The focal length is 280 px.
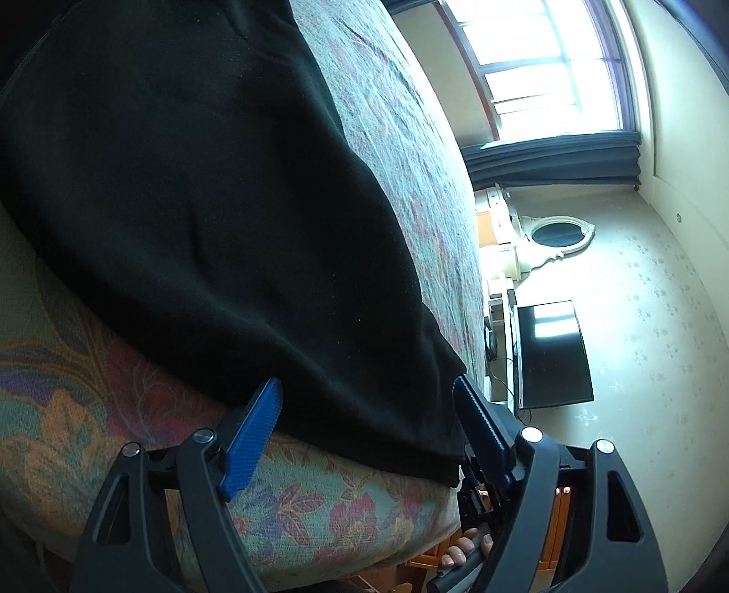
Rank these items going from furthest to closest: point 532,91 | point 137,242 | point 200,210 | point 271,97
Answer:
point 532,91
point 271,97
point 200,210
point 137,242

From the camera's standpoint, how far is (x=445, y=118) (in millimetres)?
1117

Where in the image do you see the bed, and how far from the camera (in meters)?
(387, 119), 0.371 meters

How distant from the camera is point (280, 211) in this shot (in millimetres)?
139

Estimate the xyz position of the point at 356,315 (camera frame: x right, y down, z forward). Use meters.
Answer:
(-0.007, 0.007, 0.182)

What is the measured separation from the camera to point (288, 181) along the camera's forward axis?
0.145 metres

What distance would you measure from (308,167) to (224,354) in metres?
0.117

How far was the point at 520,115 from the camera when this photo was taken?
7.472 ft

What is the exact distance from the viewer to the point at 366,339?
187 mm

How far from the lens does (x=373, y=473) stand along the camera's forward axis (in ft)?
0.665

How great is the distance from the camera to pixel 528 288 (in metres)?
2.279

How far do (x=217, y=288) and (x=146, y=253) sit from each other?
0.034 m

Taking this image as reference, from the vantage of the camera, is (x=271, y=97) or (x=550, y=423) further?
(x=550, y=423)

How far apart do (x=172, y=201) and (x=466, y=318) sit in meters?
0.623

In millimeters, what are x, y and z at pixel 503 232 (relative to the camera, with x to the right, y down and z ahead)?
(1253, -656, 2277)

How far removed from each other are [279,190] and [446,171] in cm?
76.2

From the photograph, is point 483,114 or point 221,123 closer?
point 221,123

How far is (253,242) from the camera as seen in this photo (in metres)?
0.122
